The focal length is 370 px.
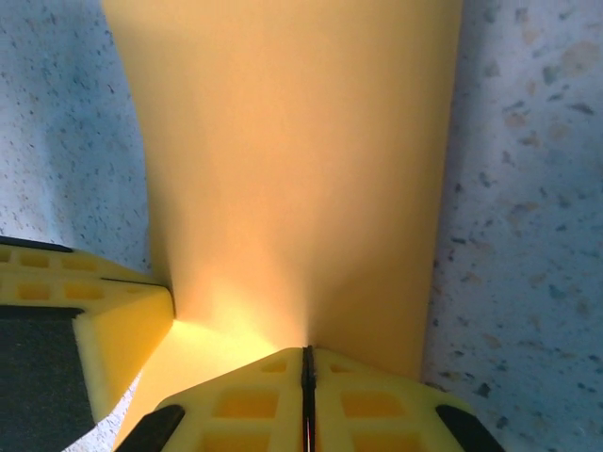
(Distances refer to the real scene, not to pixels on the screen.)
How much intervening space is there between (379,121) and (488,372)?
0.054 metres

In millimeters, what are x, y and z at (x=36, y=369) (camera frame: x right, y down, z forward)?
(-64, 34, 88)

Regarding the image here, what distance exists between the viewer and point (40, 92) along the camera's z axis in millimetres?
146

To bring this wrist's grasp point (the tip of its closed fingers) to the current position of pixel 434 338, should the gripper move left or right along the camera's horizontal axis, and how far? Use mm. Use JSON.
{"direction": "right", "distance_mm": 27}

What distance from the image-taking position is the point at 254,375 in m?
0.074

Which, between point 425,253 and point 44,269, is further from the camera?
point 44,269

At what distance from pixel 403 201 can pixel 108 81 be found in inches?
4.13

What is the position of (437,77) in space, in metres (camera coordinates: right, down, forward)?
(0.024, -0.027, 0.065)

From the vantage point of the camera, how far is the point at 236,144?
94 mm

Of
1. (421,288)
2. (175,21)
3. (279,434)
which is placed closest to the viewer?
(279,434)

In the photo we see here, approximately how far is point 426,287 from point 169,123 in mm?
84

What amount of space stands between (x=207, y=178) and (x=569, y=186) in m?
0.083

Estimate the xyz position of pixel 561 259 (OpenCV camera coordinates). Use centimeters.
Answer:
(4.4, 0.5, 6.2)

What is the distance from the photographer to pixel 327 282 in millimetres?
87

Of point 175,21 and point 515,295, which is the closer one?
point 515,295

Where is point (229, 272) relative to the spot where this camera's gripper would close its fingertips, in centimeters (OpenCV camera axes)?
(-2.3, -2.2, 1.4)

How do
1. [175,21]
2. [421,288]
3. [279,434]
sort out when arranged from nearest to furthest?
[279,434] < [421,288] < [175,21]

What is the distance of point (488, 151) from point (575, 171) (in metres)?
0.013

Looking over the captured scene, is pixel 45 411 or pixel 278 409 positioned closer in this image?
pixel 278 409

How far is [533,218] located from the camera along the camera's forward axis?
0.063 metres

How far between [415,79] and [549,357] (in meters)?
0.056

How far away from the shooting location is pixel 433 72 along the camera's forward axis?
2.56 inches

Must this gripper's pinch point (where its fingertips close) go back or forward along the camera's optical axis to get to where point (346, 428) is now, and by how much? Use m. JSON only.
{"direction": "back", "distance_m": 0.037}

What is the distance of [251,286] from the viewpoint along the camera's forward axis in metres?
0.103

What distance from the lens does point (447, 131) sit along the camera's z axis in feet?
0.220

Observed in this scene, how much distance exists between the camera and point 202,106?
98 millimetres

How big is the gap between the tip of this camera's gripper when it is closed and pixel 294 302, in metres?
0.016
